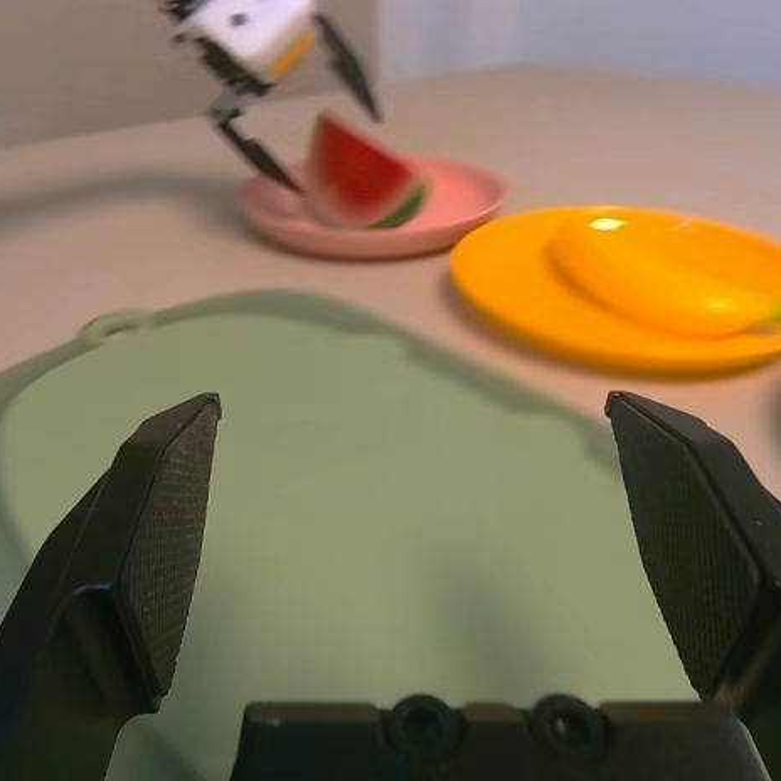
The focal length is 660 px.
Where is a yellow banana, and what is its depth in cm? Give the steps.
Position in the image: (601, 258)
Edge pixels: (570, 225), (759, 330)
Span in pixels = √((759 - 570)² + (330 - 225)²) = 216 px
True span ≈ 12.2 cm
Distance = focal length × true span / span in pixels = 660 × 12.2 / 216 = 37.3 cm
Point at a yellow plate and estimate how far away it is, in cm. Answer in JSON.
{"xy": [500, 266], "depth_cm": 39.7}
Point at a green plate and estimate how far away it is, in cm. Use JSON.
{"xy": [419, 520], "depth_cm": 23.0}
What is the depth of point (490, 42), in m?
1.073
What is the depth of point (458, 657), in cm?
18.3
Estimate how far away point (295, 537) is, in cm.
22.5
